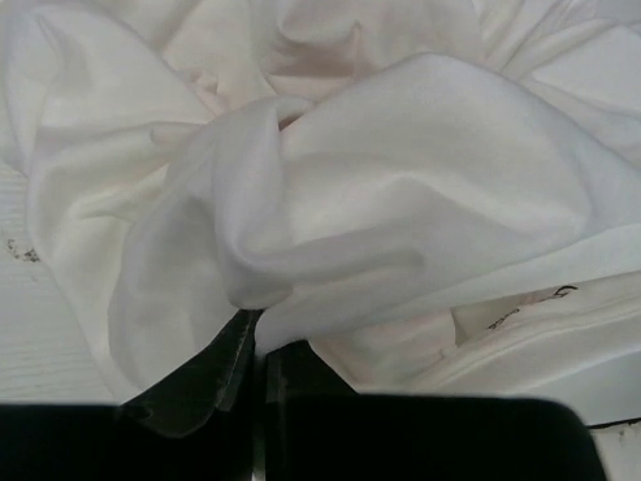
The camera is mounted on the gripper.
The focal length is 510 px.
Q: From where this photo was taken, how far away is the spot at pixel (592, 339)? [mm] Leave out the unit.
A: 184
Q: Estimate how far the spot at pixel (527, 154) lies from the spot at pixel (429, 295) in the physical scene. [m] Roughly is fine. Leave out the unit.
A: 0.05
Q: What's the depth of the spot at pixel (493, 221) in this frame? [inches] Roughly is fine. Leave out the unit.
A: 6
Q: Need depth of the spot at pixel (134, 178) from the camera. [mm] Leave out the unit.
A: 201
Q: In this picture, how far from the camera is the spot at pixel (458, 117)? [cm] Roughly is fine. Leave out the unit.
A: 15
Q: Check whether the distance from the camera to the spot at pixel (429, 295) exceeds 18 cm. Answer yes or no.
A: No
